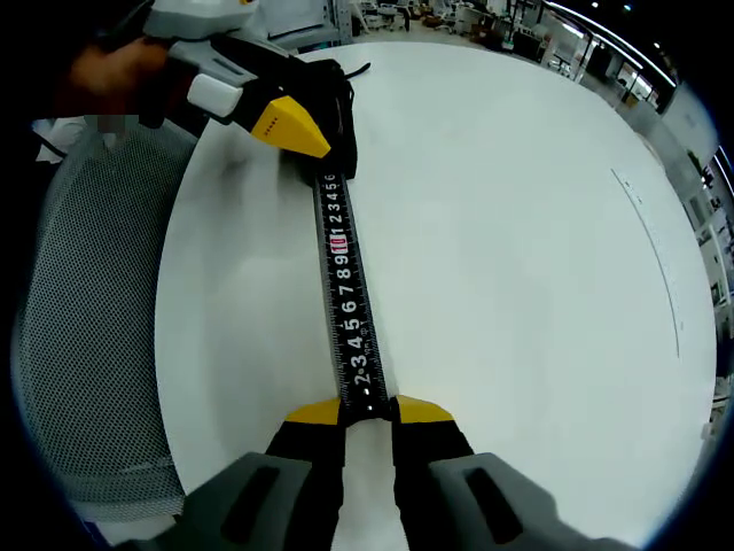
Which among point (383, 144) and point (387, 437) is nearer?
point (387, 437)

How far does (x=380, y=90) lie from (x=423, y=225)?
0.209 m

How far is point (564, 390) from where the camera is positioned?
11.5cm

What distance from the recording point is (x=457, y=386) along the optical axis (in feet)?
0.407

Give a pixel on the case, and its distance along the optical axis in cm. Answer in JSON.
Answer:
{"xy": [332, 96], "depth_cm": 11.6}

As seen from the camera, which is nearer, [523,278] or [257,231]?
[523,278]

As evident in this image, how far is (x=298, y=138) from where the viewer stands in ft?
0.385

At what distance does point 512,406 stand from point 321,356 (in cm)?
12.1

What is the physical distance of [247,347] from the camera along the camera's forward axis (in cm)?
13.6

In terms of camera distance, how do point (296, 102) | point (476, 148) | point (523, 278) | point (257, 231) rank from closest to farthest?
1. point (296, 102)
2. point (523, 278)
3. point (257, 231)
4. point (476, 148)

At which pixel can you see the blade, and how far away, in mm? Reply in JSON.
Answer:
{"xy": [348, 308], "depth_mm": 129}

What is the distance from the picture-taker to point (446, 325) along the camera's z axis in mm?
136

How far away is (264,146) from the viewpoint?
0.651 ft

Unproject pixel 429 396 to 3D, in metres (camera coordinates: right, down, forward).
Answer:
(0.034, 0.063, 0.123)

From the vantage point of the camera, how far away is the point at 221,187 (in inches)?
7.23

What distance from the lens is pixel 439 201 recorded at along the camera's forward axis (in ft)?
0.538

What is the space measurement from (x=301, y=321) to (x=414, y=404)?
0.082 meters

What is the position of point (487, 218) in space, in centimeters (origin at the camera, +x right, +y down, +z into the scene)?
(8.7, -4.8, 15.8)

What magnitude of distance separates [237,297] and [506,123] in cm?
32.0
